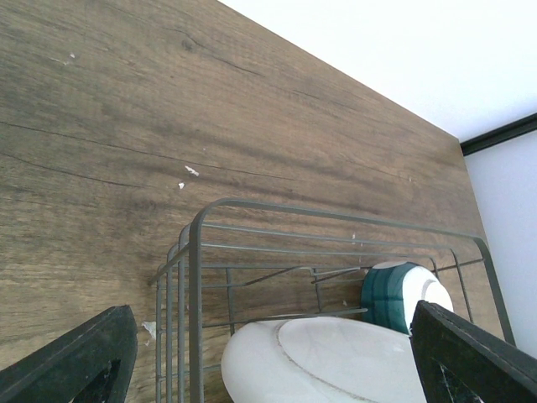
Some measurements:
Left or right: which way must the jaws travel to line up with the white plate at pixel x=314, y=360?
right
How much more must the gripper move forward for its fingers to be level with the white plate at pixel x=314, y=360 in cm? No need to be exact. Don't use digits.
seven centimetres
